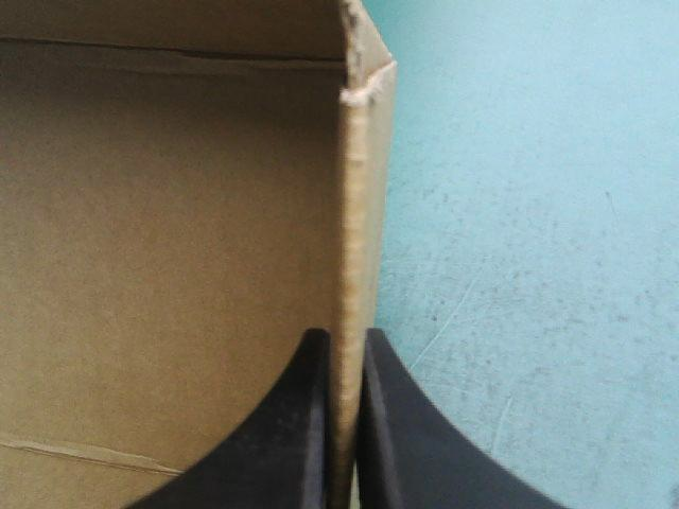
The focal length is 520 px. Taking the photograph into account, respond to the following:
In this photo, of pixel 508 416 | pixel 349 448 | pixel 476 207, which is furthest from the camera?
pixel 476 207

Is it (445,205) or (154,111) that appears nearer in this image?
(154,111)

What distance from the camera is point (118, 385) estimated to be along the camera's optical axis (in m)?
0.200

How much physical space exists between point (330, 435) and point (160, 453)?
139 millimetres

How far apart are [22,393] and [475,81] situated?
11.38 inches

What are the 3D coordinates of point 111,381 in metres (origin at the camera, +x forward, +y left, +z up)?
(0.200, 0.085, -0.057)

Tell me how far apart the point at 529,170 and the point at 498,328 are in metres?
0.095

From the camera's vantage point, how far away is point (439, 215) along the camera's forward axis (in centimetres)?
28.5

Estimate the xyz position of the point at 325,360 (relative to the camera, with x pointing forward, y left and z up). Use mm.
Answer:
(102, 2, -25)

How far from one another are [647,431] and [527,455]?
5.2cm

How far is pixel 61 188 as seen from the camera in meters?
0.188

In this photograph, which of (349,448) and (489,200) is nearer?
(349,448)

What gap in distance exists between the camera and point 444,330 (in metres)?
0.254

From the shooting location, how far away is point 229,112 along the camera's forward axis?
0.178m

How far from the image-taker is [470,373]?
0.243 metres

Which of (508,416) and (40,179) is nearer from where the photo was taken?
(40,179)

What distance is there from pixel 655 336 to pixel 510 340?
0.210 ft

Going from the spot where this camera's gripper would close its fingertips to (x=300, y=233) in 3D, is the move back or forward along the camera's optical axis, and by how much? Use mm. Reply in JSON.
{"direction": "forward", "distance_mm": 58}

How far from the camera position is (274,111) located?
17.6 centimetres

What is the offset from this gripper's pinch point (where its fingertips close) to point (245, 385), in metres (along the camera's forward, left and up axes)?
(0.069, 0.035, -0.024)

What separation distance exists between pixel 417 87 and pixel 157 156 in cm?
19.8

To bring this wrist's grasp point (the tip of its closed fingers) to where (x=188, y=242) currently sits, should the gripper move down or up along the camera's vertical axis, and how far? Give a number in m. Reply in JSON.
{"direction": "up", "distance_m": 0.028}

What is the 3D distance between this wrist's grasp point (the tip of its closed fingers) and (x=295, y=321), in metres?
0.064

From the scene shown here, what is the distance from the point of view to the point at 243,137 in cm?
17.8

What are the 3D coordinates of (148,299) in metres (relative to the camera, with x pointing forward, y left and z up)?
(0.191, 0.069, -0.025)

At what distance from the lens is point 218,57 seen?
175mm

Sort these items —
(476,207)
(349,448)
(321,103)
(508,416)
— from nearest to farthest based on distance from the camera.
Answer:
(349,448) → (321,103) → (508,416) → (476,207)
